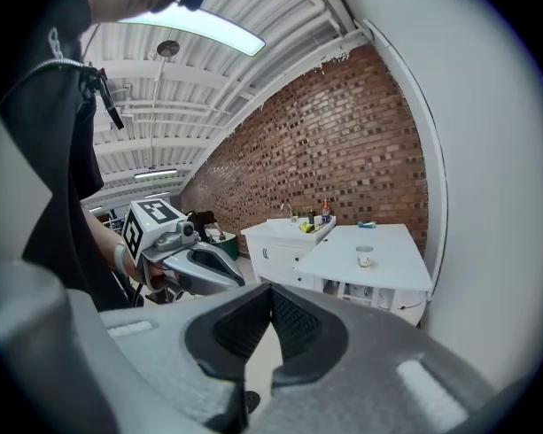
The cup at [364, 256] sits 49 cm from the camera.
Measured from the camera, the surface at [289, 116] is 137 cm away.
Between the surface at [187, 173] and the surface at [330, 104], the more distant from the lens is the surface at [187, 173].
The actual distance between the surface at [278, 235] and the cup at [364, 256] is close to 81 cm.
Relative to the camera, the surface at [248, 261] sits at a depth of 252 cm.
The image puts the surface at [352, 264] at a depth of 56 cm.
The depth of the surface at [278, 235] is 123 cm.
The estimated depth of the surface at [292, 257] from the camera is 120 cm.
